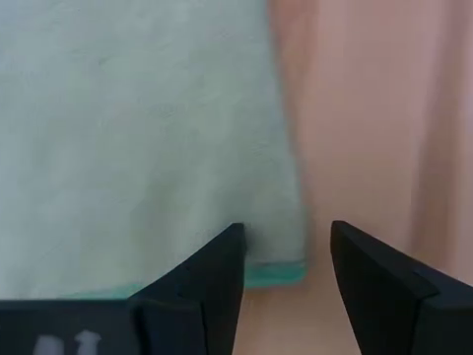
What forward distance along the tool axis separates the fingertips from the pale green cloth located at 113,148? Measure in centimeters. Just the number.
2.5

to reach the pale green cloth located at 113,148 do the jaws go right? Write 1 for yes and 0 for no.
0

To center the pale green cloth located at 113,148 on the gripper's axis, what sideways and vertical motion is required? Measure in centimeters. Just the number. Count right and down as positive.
[-6.6, -2.5]

